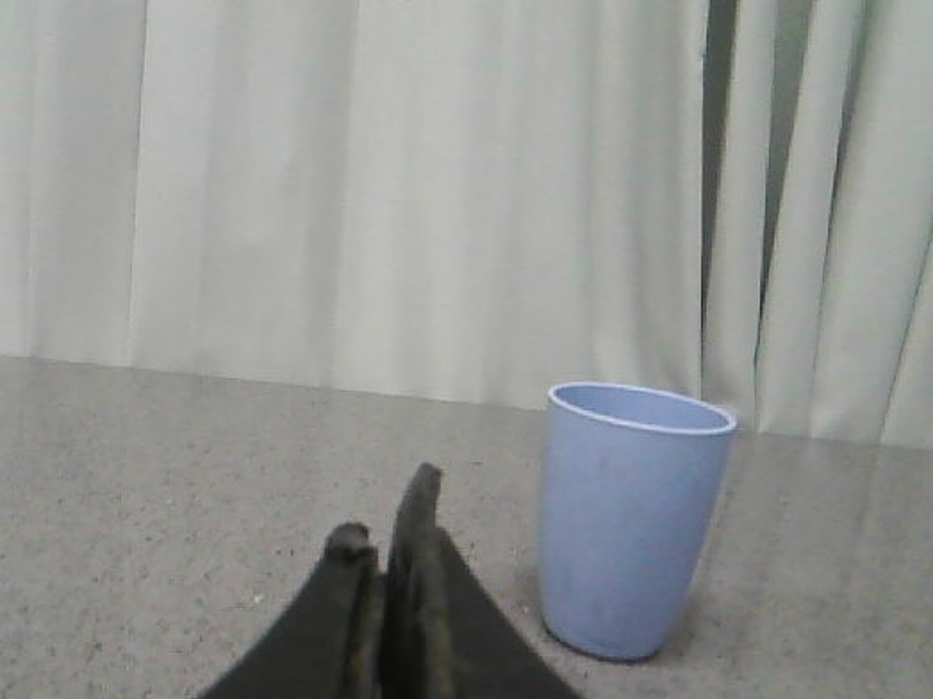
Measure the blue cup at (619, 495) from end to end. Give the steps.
Real size ~ 12.3 cm
Edges: (579, 649), (647, 389)
Apparent size = sqrt((647 - 579)**2 + (649 - 389)**2) = 269 px
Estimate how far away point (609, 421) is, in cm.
34.3
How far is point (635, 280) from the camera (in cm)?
78.1
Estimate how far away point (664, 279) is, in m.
0.78
